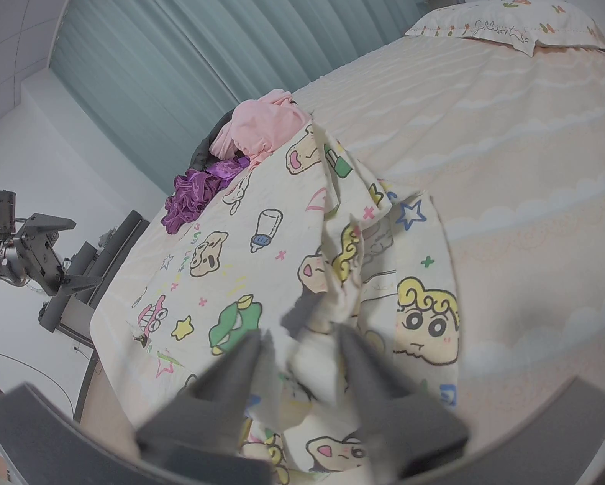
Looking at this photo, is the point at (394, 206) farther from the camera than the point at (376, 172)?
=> No.
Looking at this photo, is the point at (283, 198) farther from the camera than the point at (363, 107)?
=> No.
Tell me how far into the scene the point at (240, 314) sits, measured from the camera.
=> Depth: 11.9 cm.
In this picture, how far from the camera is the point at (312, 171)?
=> Looks like 13.1 cm.
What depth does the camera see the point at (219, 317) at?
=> Depth: 12.6 cm.
